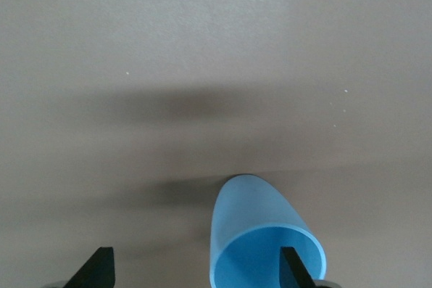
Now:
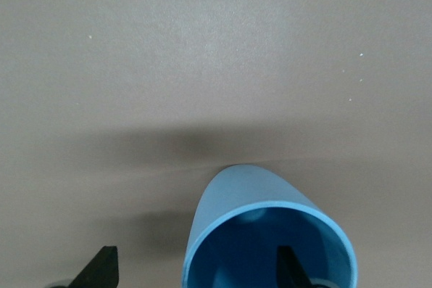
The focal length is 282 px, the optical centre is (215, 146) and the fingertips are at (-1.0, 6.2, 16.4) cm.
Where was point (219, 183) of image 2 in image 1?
[230, 197]
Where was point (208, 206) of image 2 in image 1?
[222, 220]
